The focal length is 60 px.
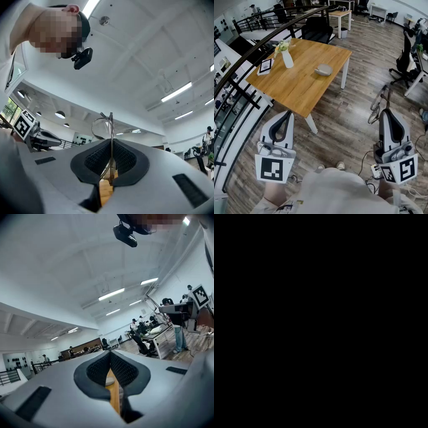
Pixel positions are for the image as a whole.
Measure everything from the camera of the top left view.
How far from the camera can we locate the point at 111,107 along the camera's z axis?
2088 mm

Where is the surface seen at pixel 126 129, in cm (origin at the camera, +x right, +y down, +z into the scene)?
(204.3, 245.1, 633.6)

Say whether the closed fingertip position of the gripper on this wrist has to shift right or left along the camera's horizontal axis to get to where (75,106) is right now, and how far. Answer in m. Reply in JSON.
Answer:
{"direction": "left", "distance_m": 0.882}

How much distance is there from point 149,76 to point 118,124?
185.94 inches

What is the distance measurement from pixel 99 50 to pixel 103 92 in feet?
4.697

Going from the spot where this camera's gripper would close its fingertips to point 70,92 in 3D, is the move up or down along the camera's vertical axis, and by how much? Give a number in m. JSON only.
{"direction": "up", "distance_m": 0.456}

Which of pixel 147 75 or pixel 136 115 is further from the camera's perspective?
pixel 136 115

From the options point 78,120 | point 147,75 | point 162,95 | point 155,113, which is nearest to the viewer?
point 147,75

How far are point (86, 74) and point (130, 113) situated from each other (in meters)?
2.280

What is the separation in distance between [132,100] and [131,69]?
145.2 centimetres

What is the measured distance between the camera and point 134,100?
10.007 feet

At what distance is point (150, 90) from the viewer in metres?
2.419

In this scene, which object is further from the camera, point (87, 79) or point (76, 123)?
point (76, 123)

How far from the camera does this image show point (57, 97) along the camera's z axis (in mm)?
1444

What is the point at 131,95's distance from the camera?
299.1 cm

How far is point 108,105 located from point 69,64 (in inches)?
86.56

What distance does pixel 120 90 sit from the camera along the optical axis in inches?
109.10

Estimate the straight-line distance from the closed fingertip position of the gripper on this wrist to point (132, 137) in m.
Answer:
7.391

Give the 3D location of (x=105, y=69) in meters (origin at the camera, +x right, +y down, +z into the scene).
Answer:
(-0.078, -1.400, 2.184)

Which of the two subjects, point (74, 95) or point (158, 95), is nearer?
point (74, 95)

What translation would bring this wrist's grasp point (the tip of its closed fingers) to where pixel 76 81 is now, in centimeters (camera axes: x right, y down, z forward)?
(-99.9, -86.9, 177.4)

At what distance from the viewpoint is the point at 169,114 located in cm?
323.8

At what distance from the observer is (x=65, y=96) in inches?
59.48

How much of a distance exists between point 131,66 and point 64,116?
3.469 metres

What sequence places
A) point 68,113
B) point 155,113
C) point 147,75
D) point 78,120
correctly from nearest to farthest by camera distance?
1. point 147,75
2. point 155,113
3. point 68,113
4. point 78,120

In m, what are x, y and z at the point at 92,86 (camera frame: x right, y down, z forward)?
(-0.508, -0.682, 2.087)

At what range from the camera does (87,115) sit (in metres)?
5.685
